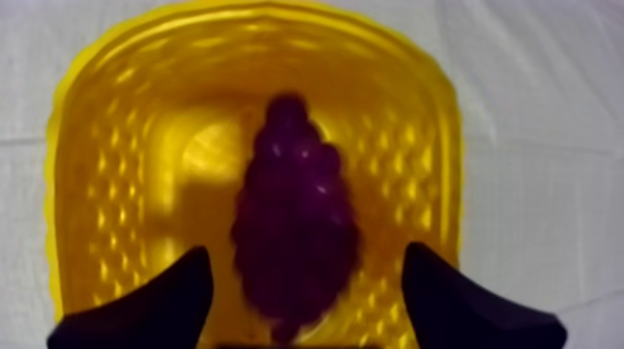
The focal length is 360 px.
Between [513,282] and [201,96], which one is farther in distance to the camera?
[513,282]

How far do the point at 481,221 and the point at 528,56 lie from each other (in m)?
0.161

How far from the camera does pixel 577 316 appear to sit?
299 mm

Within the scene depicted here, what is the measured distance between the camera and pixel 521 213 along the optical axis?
27.7cm

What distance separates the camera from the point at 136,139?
175mm

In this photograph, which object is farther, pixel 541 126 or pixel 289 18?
pixel 541 126

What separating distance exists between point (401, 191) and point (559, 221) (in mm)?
212

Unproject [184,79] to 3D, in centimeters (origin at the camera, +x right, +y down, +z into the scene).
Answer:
(-7.3, -5.1, 17.6)

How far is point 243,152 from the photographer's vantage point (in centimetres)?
21.6

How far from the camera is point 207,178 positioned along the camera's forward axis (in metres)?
0.212

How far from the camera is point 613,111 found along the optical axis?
0.310 metres

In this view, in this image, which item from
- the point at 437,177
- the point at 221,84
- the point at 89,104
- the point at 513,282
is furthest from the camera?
the point at 513,282

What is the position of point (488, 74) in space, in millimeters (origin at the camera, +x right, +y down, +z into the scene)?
(139, -84, 270)

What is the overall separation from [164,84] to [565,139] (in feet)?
1.107

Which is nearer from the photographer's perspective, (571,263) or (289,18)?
(289,18)

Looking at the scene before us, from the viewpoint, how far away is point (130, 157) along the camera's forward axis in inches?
6.84

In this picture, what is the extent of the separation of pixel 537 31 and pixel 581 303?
29.0 cm

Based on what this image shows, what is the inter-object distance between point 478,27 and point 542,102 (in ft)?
0.304

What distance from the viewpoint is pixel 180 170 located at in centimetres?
20.6

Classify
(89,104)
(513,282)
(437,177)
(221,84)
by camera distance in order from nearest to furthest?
(89,104) → (437,177) → (221,84) → (513,282)

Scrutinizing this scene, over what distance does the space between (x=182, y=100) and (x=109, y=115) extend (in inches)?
1.93

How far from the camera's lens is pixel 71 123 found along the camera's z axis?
0.403ft

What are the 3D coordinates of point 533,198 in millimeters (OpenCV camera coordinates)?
(187, 20, 280)
